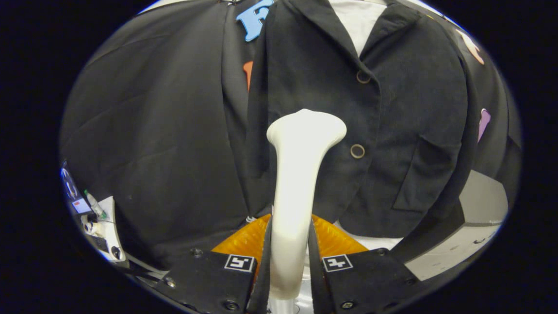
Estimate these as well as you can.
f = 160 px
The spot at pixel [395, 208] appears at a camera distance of 194 millimetres.
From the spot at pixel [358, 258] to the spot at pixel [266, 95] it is 296 millimetres.
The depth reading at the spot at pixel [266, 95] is 270 millimetres.
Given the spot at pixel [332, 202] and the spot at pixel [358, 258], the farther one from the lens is the spot at pixel [332, 202].
